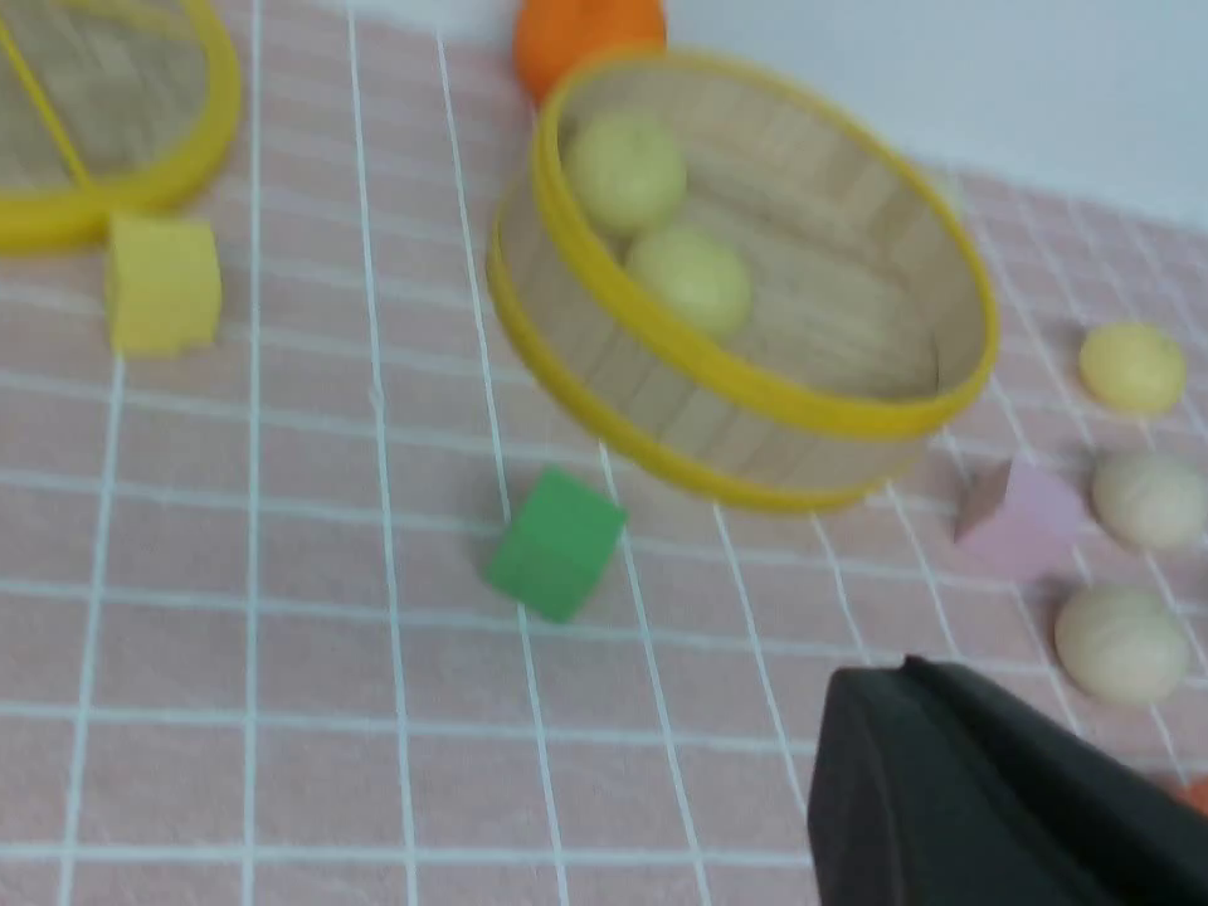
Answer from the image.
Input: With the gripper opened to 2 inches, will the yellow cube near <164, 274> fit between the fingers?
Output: yes
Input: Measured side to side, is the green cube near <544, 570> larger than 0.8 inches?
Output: yes
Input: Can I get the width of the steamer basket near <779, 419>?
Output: roughly 7.9 inches
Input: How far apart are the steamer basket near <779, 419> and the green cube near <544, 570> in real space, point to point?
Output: roughly 4.5 inches
